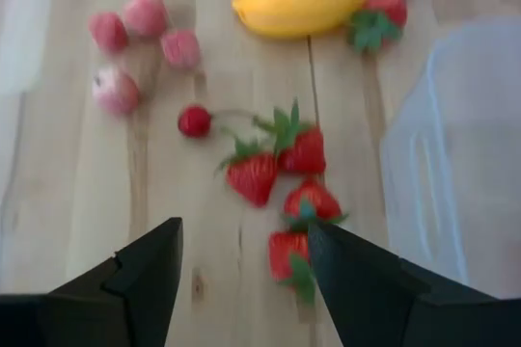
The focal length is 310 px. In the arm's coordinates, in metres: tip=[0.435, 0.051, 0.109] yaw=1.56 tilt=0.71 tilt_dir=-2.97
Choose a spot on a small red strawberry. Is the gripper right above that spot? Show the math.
Small red strawberry: at (288, 252)
Spot straight below the gripper: (257, 257)
Gap right in the picture ~ 0.018 m
Gap up in the picture ~ 0.001 m
Picture right, in the arm's axes = (cos(yaw), sin(yaw)) = (cos(1.56), sin(1.56)) = (0.011, 1.000)
Picture up, in the arm's axes = (-sin(yaw), cos(yaw)) = (-1.000, 0.011)
Move = gap right * picture right + gap up * picture up = 0.018 * (0.011, 1.000) + 0.001 * (-1.000, 0.011) = (-0.001, 0.018) m
New position = tip + move = (0.435, 0.051) + (-0.001, 0.018) = (0.434, 0.069) m
Length of the move = sqrt((-0.001)**2 + 0.018**2) = 0.018 m
Lined up (within 0.02 m)? 0.018 < 0.02, so yes
